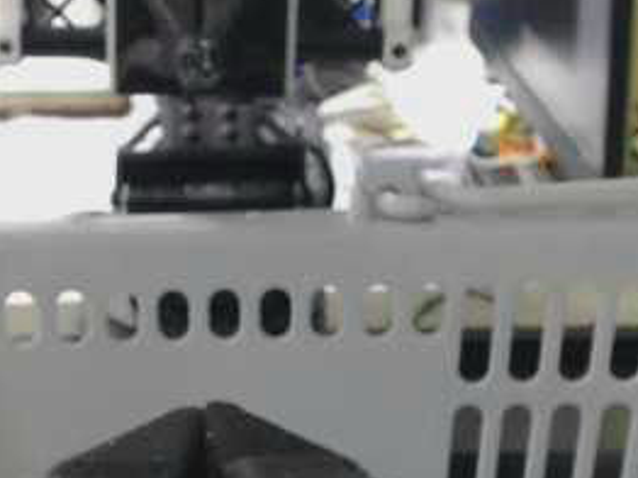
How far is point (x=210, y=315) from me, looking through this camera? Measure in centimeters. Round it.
40 cm

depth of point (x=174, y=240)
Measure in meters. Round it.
0.38 m

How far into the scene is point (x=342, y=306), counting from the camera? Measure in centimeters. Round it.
40 cm

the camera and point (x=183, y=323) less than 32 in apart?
Yep

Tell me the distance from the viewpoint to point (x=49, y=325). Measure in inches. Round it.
15 in

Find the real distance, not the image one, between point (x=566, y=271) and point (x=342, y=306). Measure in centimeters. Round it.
6 cm

